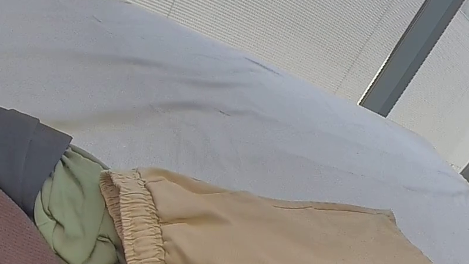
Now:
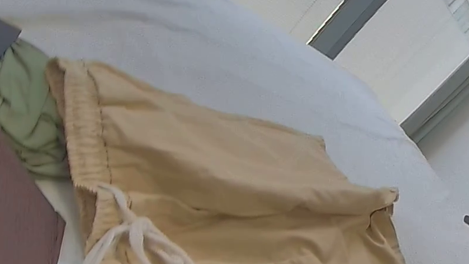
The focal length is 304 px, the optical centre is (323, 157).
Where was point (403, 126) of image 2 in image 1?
[465, 175]
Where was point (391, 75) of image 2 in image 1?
[445, 124]
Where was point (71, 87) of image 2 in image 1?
[128, 206]
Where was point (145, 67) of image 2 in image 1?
[203, 161]
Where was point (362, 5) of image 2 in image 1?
[408, 58]
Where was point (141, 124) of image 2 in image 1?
[205, 243]
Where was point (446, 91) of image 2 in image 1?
out of view
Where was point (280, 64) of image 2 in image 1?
[336, 133]
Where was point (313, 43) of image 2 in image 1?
[364, 102]
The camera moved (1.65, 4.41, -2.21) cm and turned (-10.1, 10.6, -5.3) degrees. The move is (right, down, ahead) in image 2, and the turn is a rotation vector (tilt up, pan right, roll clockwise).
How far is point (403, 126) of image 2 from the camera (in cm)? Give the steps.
Match in image 1: (465, 175)
Lens distortion: too large to triangulate
Depth by eye ≈ 217.7 cm
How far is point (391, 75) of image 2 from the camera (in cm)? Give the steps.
Match in image 1: (445, 124)
Lens distortion: too large to triangulate
Depth by eye ≈ 184.6 cm
